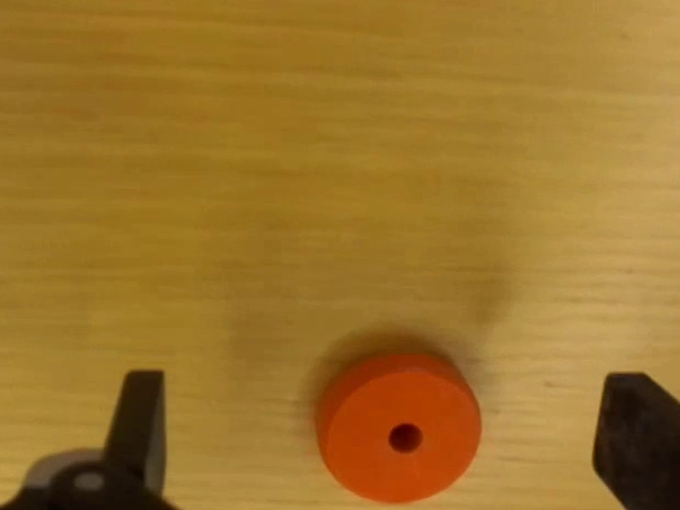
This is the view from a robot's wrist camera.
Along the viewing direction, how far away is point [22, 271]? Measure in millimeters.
approximately 172 mm
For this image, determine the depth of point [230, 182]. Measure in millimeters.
approximately 173 mm
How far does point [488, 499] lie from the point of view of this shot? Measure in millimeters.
approximately 210 mm
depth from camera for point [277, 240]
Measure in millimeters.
approximately 179 mm
